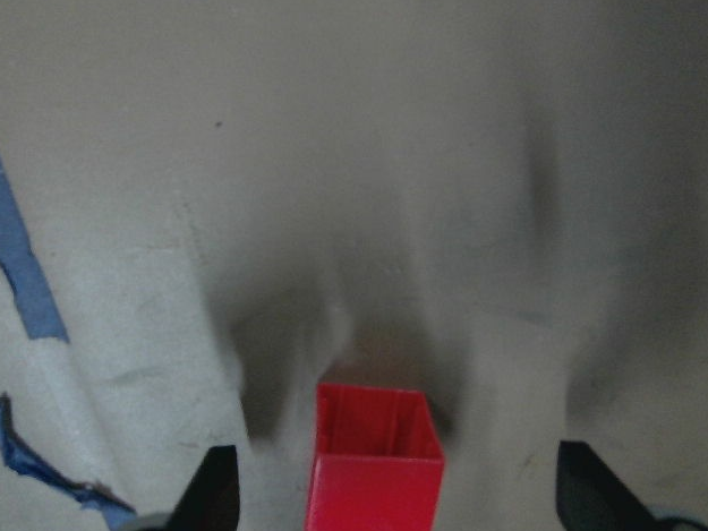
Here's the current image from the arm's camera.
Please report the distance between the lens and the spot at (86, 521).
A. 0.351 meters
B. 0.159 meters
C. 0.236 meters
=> B
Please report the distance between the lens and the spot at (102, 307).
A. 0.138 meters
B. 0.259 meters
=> A
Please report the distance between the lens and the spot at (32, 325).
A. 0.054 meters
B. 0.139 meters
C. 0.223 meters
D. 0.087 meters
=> B
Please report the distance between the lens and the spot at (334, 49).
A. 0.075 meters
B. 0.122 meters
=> B
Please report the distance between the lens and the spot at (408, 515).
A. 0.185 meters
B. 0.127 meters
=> B
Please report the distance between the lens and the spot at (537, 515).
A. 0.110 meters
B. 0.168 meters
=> B
